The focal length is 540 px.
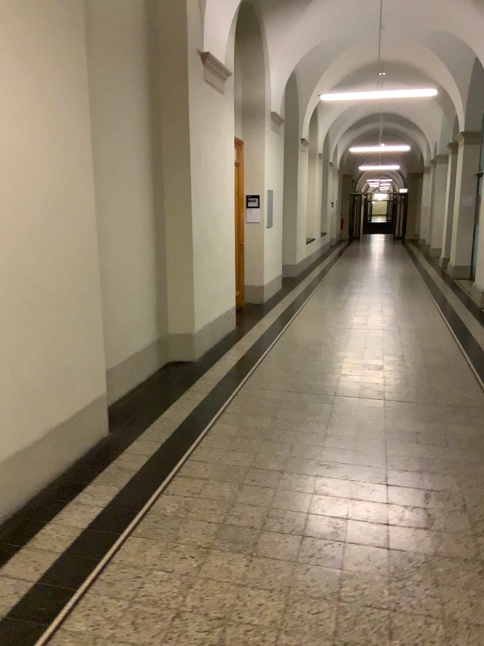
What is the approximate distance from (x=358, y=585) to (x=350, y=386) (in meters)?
2.53

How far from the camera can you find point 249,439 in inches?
143

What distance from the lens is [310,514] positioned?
274cm

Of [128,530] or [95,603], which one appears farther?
[128,530]

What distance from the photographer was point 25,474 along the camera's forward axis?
2.82 meters

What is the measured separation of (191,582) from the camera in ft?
7.37

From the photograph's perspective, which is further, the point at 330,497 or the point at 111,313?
the point at 111,313

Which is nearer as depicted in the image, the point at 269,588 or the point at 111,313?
the point at 269,588

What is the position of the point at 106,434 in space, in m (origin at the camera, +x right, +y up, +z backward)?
(-0.94, -0.82, -3.71)

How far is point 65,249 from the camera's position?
10.3 ft

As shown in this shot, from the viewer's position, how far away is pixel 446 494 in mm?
2912

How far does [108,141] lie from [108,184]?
33cm

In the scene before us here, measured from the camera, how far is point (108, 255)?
13.5 ft

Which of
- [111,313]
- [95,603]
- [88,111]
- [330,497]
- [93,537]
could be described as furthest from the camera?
[111,313]

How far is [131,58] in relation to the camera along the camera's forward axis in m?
4.34

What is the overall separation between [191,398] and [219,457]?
1.01 meters

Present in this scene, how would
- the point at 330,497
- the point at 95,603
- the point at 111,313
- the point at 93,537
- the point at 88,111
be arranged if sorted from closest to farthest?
1. the point at 95,603
2. the point at 93,537
3. the point at 330,497
4. the point at 88,111
5. the point at 111,313

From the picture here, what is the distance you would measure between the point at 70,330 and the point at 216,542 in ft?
4.97

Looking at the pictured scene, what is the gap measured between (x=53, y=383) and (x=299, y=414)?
1.86 metres

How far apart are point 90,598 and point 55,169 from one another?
84.8 inches

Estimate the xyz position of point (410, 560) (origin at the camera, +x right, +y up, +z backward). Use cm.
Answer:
(76, -109, -239)

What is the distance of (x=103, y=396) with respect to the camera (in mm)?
3766

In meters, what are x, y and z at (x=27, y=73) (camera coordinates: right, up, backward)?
(-1.08, 1.23, -2.71)
